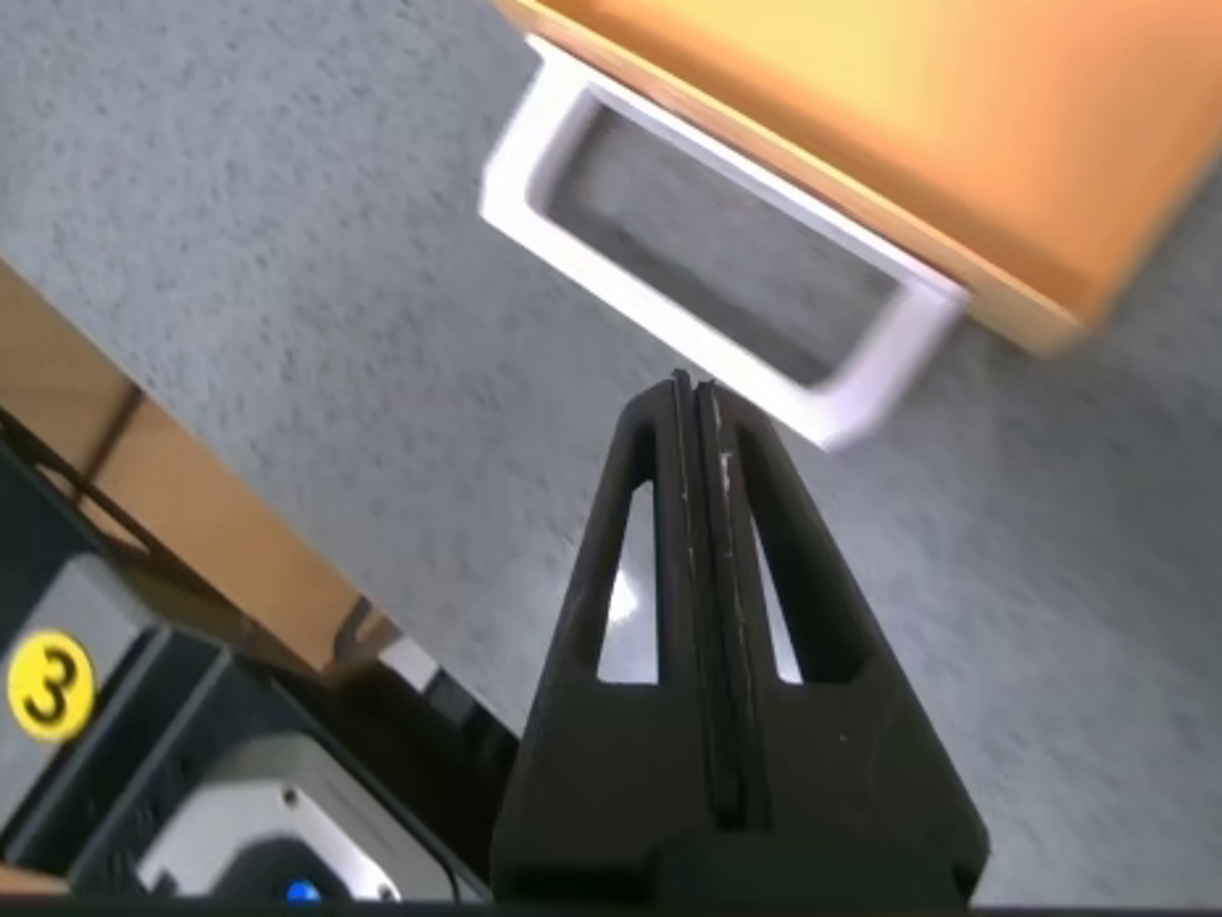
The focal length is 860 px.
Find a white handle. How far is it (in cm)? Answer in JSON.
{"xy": [830, 412], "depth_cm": 24.1}
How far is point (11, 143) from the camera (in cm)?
38.5
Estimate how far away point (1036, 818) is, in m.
0.255
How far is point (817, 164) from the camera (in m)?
0.210
